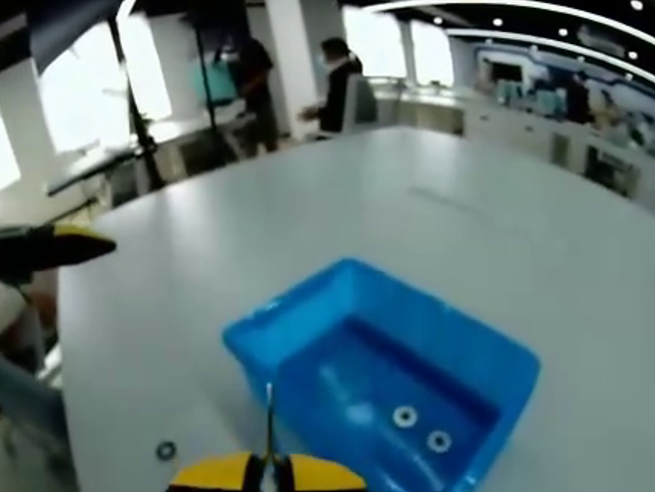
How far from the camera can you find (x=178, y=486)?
60 mm

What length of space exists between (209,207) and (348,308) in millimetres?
375

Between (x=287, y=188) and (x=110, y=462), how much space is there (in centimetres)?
52.3

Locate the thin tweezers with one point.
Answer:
(270,416)

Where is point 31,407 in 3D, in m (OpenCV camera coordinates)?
(-0.239, 0.126, 0.155)

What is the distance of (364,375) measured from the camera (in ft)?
0.721

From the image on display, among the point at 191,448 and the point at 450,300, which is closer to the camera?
the point at 191,448

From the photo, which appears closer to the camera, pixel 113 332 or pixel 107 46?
pixel 113 332

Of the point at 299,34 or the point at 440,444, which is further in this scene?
the point at 299,34

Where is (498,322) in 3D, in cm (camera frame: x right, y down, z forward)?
(16.1, 6.2, 26.4)

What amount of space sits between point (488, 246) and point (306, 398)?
0.998ft

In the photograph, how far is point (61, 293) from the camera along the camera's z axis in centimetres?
33.9

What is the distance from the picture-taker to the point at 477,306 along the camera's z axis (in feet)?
0.934

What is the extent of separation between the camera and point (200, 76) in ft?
5.777

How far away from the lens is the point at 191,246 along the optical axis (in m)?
0.420

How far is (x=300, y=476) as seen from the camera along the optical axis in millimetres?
76

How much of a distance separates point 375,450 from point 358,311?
0.118 m

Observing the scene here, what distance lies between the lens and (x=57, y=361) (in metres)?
0.814
